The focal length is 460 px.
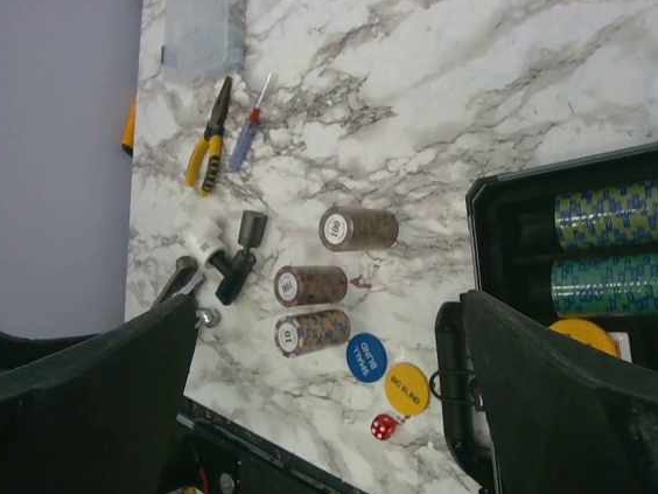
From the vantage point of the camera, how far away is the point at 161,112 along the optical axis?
74.3 cm

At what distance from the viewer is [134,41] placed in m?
0.848

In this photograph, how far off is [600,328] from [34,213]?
80.6 centimetres

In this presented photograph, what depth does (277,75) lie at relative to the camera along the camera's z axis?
0.556 meters

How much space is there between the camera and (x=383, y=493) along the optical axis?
444 mm

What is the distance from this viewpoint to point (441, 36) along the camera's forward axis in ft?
1.332

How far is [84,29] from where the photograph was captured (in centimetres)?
78.4

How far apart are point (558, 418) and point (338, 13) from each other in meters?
0.499

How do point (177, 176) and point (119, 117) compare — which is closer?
point (177, 176)

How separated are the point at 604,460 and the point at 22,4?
0.926 metres

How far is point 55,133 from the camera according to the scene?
0.764 m

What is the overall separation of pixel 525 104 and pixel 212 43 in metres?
0.424

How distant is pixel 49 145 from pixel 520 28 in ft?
2.404

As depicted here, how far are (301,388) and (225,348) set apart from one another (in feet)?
0.480

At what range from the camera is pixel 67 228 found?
789mm

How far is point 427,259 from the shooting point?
16.29 inches

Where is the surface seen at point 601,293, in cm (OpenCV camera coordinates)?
(17.1, 2.9, 27.8)

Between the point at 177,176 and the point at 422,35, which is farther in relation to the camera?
the point at 177,176

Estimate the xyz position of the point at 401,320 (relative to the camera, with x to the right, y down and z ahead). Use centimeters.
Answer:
(6.9, 6.9, 43.2)

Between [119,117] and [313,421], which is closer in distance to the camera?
[313,421]

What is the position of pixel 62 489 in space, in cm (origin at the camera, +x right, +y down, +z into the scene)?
(-4.6, 4.2, 8.0)

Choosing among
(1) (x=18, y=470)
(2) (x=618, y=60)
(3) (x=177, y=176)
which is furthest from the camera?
(3) (x=177, y=176)

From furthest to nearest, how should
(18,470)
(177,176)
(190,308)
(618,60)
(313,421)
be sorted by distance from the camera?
(177,176), (313,421), (618,60), (190,308), (18,470)
